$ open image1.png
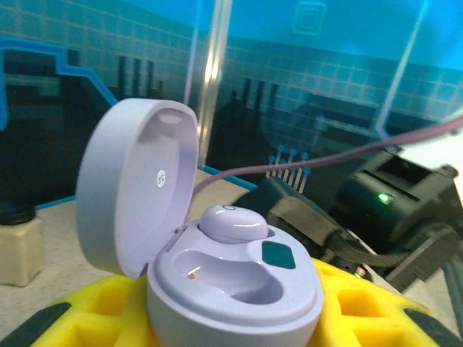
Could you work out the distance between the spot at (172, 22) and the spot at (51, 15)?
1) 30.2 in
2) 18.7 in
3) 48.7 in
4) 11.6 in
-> 4
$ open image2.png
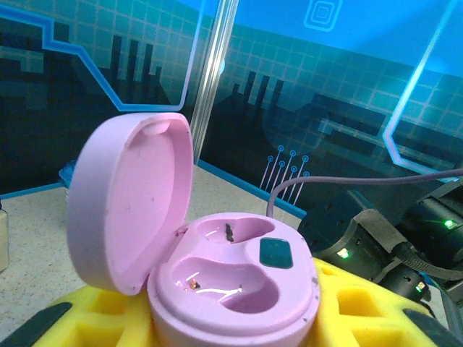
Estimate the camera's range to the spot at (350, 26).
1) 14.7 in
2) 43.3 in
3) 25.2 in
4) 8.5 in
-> 3
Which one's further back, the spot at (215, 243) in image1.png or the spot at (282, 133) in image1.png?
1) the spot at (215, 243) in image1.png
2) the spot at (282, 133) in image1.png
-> 2
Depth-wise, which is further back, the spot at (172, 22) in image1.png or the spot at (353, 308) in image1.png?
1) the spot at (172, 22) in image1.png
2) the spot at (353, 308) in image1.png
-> 1
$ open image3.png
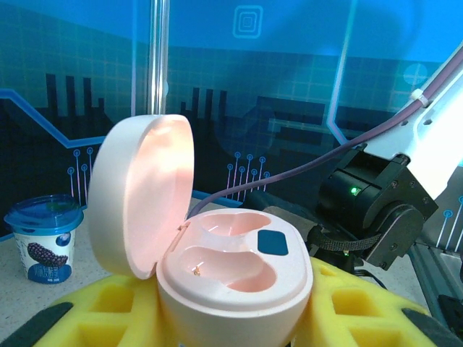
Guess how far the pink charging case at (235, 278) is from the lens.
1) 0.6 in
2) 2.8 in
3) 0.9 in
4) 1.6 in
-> 2
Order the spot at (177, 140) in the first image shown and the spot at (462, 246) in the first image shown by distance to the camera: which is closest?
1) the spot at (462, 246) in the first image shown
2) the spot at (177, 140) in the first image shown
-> 2
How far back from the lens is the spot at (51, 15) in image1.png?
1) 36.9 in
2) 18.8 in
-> 2
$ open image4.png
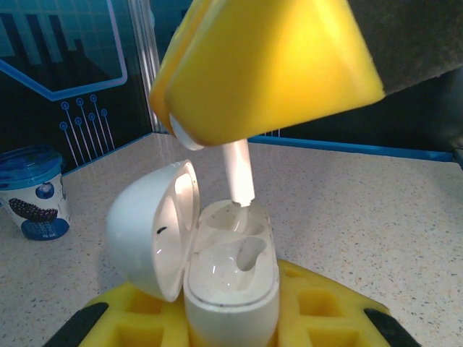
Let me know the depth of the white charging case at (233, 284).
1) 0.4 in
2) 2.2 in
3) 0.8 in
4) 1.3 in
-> 2
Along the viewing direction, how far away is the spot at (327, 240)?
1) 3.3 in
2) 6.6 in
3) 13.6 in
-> 3
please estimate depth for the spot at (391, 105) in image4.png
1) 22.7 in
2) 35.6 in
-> 1
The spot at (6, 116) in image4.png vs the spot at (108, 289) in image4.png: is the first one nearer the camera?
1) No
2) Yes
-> 1
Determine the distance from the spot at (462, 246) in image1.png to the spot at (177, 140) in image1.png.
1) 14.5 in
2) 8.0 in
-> 2
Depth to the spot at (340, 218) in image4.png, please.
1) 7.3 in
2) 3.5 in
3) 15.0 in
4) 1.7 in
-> 3
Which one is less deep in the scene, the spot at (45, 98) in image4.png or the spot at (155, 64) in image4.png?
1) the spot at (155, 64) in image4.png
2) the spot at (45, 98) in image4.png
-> 2
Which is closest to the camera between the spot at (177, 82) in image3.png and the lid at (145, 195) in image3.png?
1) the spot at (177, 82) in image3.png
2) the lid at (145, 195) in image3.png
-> 2
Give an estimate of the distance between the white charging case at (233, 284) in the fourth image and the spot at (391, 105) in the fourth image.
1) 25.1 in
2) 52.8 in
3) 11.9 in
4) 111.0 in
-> 1
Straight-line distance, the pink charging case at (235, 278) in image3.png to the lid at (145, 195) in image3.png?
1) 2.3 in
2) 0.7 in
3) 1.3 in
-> 3
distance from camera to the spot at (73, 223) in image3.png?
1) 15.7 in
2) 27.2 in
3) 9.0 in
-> 1
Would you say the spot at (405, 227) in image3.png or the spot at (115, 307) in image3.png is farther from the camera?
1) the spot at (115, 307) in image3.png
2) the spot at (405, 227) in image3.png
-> 2
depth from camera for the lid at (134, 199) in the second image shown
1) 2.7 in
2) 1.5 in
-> 1
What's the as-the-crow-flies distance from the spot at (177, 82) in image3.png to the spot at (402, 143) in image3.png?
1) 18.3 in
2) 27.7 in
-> 2
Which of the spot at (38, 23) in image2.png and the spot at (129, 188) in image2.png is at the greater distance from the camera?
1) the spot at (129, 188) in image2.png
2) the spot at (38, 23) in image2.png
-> 2
